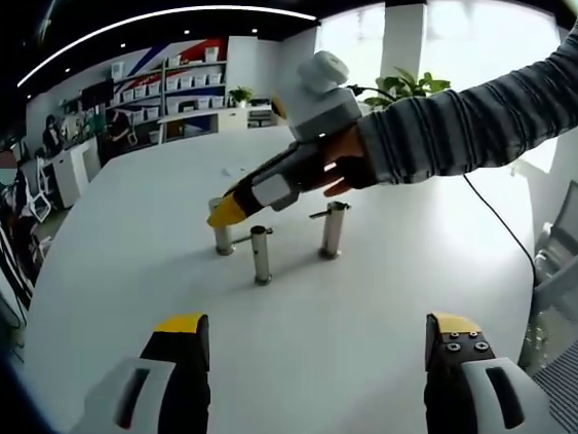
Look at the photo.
What's the distance from my viewpoint to the point at (213, 218)?
(A) 1.633 m
(B) 0.217 m
(C) 0.425 m
(D) 0.833 m
B
Which sits in front relative to the camera, the point at (396, 358) or the point at (389, 315)?
(A) the point at (396, 358)
(B) the point at (389, 315)
A
The point at (285, 361) or the point at (451, 269): which one is nearer the camera?
(A) the point at (451, 269)
(B) the point at (285, 361)
B
Please tell me the depth of the point at (279, 294) as seen from the camera.
(A) 0.201 m
(B) 0.056 m
(C) 0.029 m
(D) 0.106 m
A
